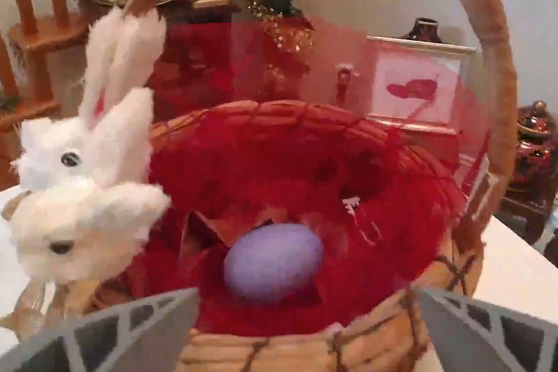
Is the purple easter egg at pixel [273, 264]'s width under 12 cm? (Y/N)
Y

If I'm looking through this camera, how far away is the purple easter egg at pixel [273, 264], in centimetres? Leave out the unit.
24.2

